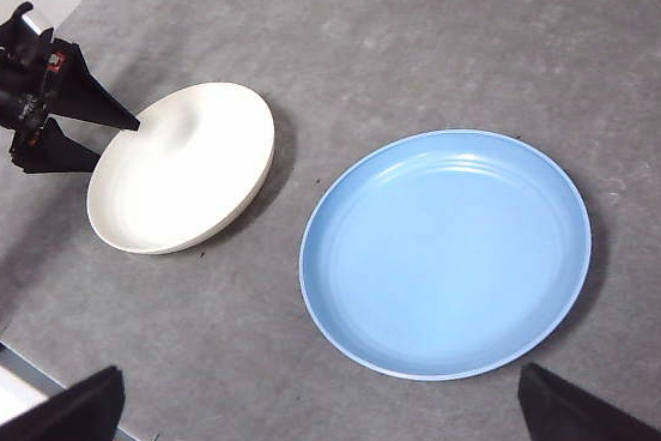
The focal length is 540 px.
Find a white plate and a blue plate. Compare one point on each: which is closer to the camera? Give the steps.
White plate: pixel (180, 169), depth ≈ 54.2 cm
Blue plate: pixel (447, 254), depth ≈ 38.9 cm
Comparison: 38.9 < 54.2
Closer: blue plate
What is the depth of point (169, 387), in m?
0.422
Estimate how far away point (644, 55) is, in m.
0.422
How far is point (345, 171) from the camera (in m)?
0.432
